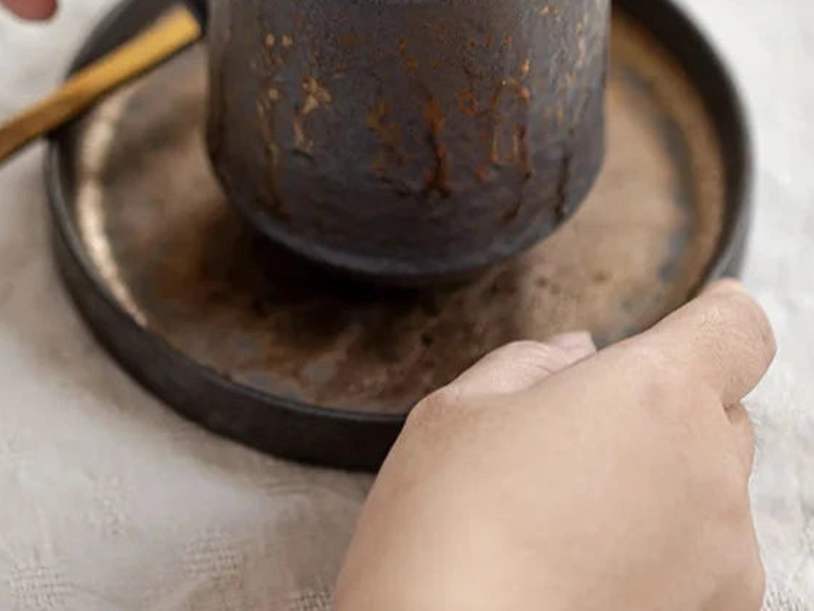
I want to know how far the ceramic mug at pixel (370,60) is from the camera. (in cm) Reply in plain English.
The range from the camera to the ceramic mug at pixel (370,60) is 47.4 cm.
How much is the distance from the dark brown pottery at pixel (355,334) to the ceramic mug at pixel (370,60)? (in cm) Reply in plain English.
The ceramic mug at pixel (370,60) lies at a distance from the dark brown pottery at pixel (355,334) of about 8.6 cm.
